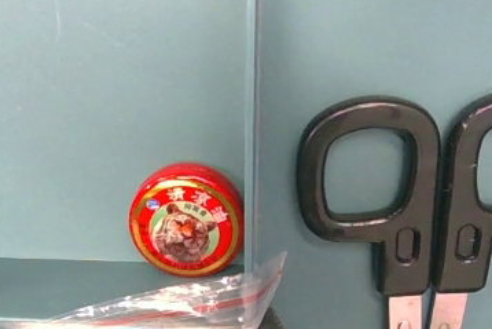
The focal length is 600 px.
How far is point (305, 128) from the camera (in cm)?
13.2
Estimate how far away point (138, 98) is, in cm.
12.9
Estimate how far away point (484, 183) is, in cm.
13.7
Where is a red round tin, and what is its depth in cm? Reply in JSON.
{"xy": [187, 201], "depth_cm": 12.9}
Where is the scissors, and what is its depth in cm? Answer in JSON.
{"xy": [430, 236], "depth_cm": 13.7}
